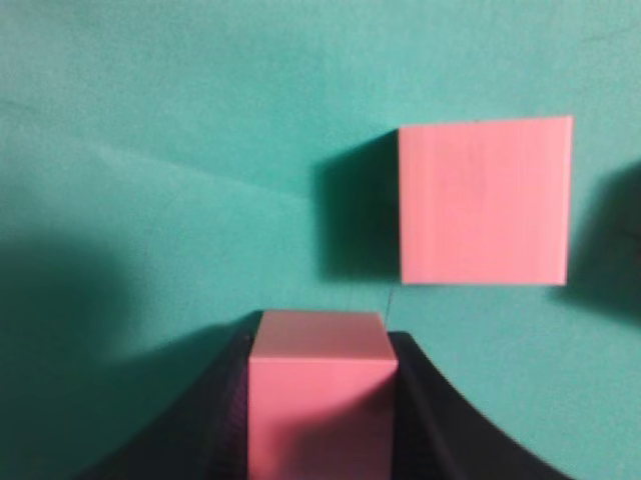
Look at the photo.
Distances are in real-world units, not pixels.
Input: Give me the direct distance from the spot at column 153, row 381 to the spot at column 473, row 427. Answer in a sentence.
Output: That's roughly 9.9 centimetres.
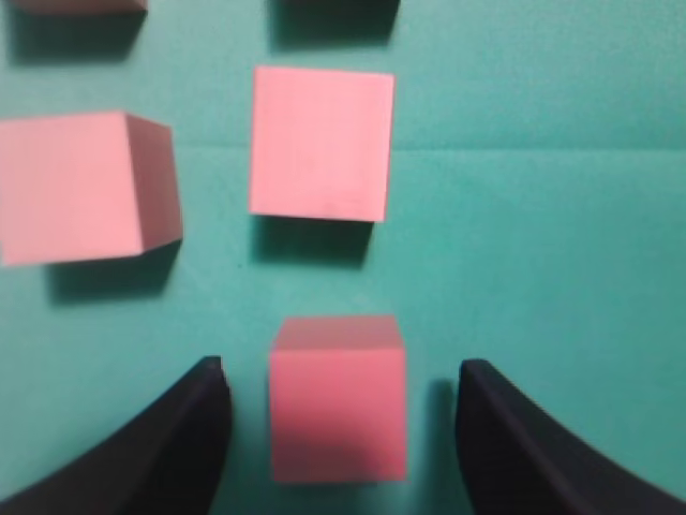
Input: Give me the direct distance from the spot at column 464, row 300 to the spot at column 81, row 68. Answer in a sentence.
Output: That's roughly 11.9 centimetres.
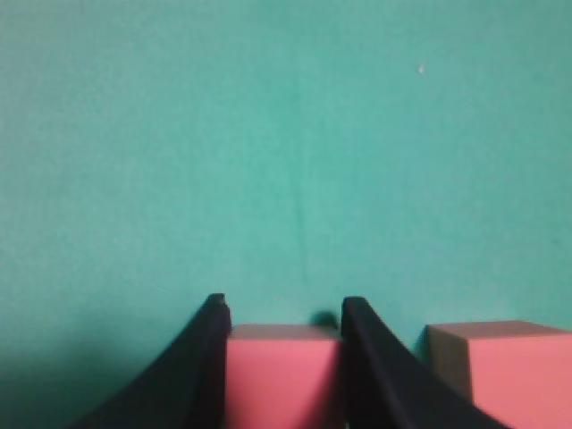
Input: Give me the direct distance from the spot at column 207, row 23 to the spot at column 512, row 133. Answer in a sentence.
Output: That's roughly 10.8 centimetres.
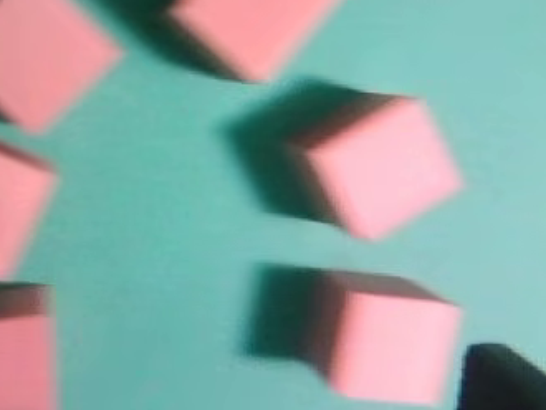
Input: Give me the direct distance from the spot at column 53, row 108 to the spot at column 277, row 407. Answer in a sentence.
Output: That's roughly 12.8 centimetres.
